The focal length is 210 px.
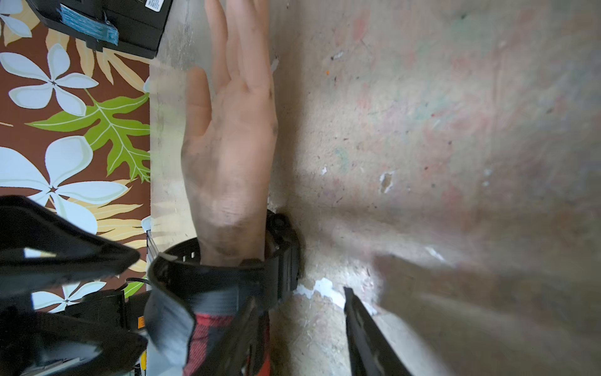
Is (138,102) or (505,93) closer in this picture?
(505,93)

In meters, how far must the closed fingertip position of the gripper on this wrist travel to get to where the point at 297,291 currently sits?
0.056

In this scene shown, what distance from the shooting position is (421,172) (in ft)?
0.290

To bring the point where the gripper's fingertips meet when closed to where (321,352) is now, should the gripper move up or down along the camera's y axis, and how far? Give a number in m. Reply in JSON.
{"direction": "down", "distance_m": 0.048}

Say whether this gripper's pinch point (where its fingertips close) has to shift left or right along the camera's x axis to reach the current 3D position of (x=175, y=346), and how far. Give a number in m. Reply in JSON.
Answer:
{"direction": "left", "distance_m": 0.054}

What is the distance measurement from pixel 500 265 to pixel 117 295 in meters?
0.535

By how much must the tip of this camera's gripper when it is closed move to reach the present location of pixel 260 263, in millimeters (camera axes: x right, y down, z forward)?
(-20, -14, 15)

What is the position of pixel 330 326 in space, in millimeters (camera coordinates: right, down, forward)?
(19, 78, 128)

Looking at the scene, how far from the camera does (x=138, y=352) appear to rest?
0.093 metres

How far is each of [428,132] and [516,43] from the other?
3.3 centimetres

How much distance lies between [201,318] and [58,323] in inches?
2.97

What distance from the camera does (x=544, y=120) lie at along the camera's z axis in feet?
0.208

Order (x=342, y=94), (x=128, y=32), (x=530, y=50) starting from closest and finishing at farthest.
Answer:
(x=530, y=50) → (x=342, y=94) → (x=128, y=32)

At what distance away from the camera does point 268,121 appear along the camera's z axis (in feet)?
0.378

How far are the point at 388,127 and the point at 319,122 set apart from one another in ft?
0.144

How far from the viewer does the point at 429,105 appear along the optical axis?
8.5 cm

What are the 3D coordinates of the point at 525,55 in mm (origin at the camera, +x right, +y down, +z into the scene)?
(71, -38, 66)

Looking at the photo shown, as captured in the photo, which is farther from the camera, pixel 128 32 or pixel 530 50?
pixel 128 32

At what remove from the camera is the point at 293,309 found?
0.501 feet

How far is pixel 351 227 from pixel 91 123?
0.725 m

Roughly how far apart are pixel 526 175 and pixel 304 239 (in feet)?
0.354

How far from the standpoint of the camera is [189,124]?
14.4cm

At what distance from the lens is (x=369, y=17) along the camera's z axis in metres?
0.103

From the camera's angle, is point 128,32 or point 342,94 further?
point 128,32

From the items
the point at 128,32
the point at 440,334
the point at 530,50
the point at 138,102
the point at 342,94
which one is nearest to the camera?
the point at 530,50

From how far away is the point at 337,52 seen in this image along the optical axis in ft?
0.385

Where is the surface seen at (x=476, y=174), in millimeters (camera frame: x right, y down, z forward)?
(64, -4, 75)
